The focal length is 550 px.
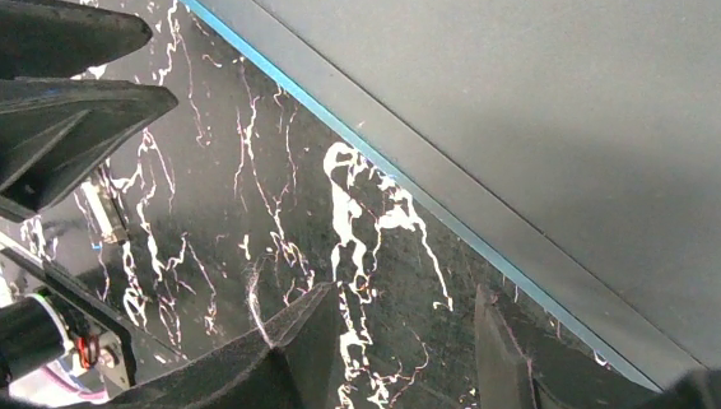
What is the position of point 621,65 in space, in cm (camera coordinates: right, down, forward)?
(6.2, -3.3, 12.6)

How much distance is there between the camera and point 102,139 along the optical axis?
264 mm

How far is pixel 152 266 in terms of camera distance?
405 millimetres

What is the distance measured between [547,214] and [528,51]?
1.77 inches

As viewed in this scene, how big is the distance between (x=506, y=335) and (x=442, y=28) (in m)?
0.091

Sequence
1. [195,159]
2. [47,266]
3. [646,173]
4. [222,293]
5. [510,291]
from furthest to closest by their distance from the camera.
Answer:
[47,266], [222,293], [195,159], [510,291], [646,173]

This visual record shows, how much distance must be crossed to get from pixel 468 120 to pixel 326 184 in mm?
119

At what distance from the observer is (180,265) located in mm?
380

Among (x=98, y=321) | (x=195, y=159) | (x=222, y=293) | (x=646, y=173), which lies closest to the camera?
(x=646, y=173)

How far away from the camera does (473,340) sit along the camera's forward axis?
0.798 ft

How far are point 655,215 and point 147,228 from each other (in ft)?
1.103

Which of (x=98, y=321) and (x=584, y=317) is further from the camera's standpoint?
(x=98, y=321)

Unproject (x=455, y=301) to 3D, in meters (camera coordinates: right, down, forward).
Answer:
(0.043, 0.043, 0.241)

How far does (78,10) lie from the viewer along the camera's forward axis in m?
0.266

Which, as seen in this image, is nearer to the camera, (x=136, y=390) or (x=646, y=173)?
(x=136, y=390)

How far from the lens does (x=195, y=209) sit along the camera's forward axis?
34.5cm

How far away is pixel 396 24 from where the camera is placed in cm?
16.2

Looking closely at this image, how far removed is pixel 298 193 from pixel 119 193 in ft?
0.570

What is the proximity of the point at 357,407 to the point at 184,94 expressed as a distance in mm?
197

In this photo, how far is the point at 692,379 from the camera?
0.032 m

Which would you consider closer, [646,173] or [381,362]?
[646,173]

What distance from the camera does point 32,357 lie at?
1.654 ft

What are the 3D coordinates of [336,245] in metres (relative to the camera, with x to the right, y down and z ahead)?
(-0.011, 0.020, 0.278)
